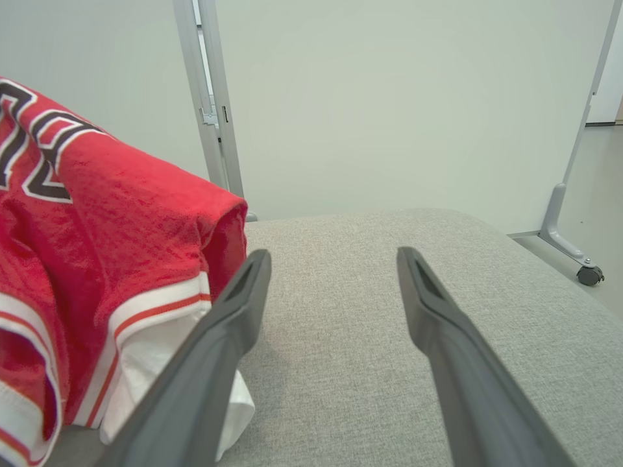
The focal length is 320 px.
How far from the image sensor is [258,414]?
8.55 inches

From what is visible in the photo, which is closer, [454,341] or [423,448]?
[454,341]

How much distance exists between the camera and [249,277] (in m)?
0.10

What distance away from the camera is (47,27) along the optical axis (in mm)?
541

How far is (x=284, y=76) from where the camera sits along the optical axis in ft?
2.13

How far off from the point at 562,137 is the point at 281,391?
100.2 cm

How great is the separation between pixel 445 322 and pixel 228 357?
0.05 metres

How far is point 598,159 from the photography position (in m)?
2.15

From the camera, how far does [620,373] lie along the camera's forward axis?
0.24 meters

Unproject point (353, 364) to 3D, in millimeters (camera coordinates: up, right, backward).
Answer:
(-102, 33, -247)

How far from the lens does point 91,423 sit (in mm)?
207

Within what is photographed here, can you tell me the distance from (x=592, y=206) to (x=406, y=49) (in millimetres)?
1541

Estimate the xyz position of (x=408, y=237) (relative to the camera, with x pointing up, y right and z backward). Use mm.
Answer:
(-6, 129, -419)

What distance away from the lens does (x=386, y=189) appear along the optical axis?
0.81 meters

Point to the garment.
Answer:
(69, 215)

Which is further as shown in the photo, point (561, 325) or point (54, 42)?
point (54, 42)

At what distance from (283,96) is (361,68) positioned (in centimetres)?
17.5
